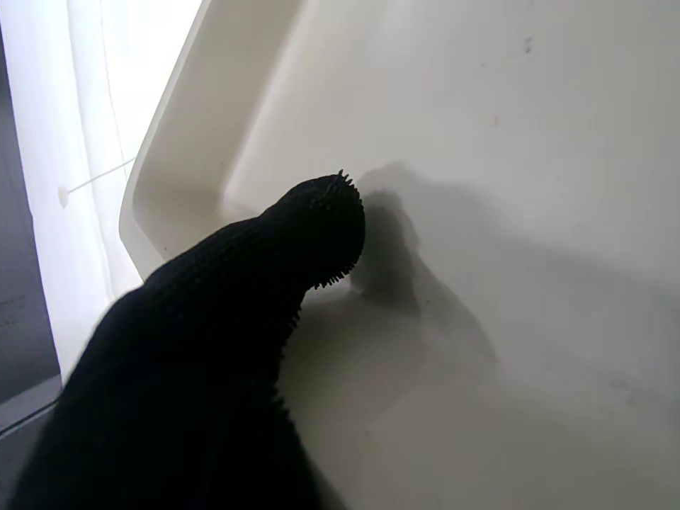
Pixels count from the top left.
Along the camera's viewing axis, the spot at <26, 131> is 0.677m out.
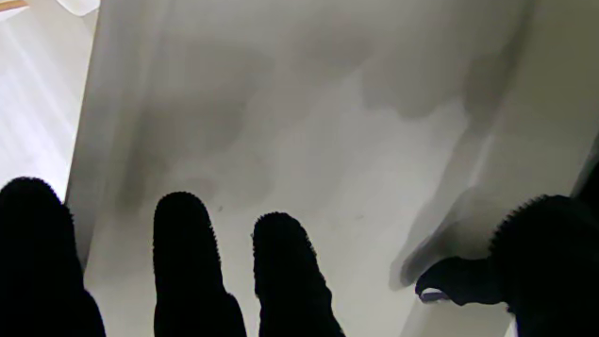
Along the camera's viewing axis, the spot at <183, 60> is 0.179m out.
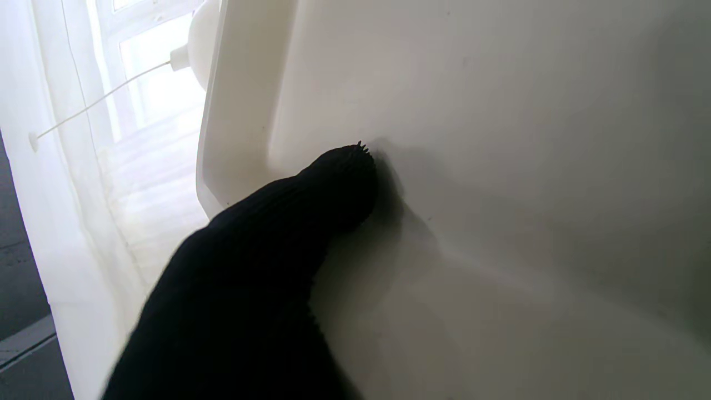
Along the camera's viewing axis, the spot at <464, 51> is 0.093m out.
